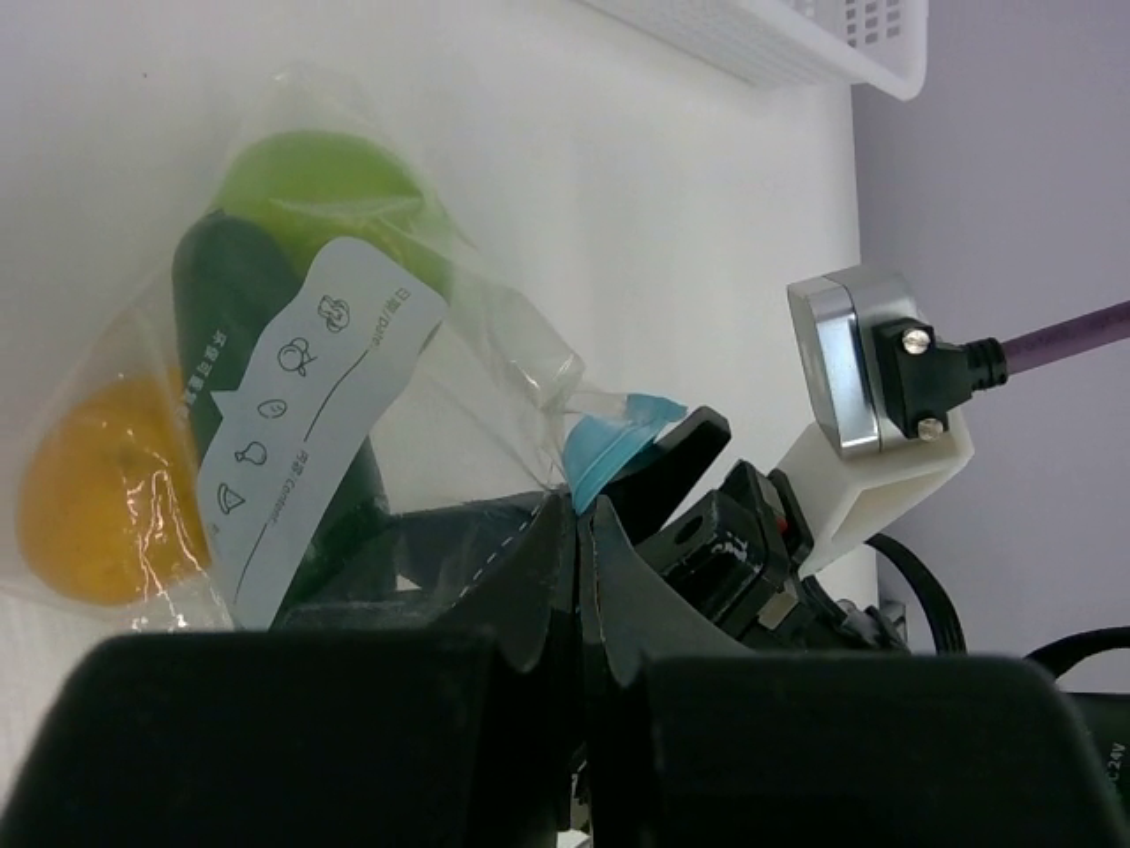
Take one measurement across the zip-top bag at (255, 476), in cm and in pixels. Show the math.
Actual span: about 21.5 cm
Endpoints: (117, 618), (474, 251)
Span in pixels = sqrt((474 - 117)^2 + (618 - 251)^2) = 512 px
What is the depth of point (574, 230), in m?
0.39
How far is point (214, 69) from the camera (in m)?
0.26
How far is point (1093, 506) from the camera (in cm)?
56.7
